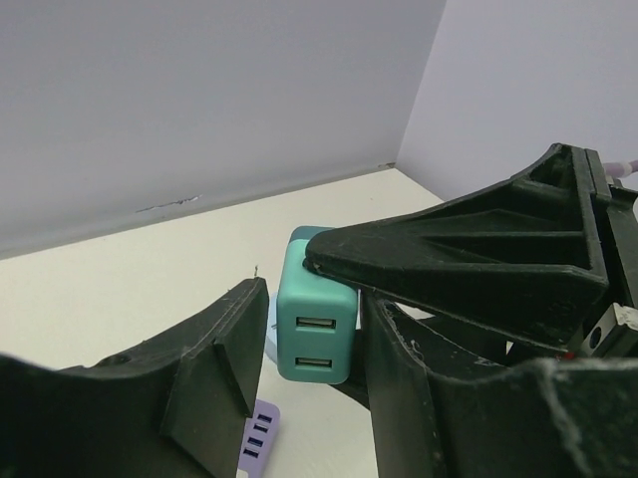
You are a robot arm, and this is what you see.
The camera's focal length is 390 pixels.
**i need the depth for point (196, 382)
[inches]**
2.7

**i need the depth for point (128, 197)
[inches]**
22.7

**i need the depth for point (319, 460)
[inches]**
13.8

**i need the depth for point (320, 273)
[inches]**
4.9

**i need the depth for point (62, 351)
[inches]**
15.5

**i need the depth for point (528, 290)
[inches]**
3.9

